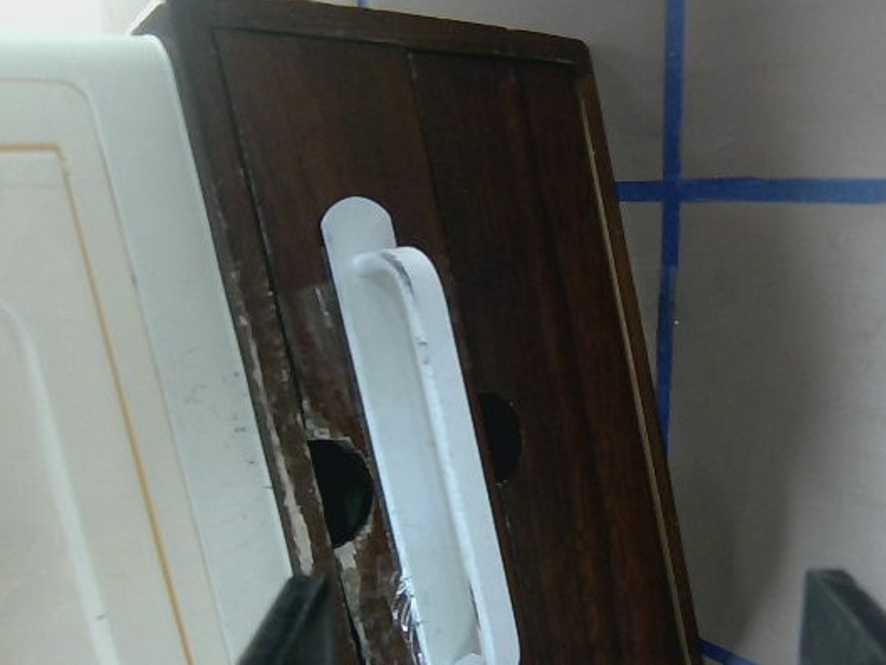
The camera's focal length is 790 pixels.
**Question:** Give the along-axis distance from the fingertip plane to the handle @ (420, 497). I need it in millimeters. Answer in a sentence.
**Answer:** Only counting the approach direction, the handle @ (420, 497) is forward of the fingertip plane by 123 millimeters.

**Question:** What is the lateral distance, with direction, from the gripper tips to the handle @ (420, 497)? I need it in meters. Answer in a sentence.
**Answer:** The side offset from the fingertips to the handle @ (420, 497) works out to 0.05 meters left.

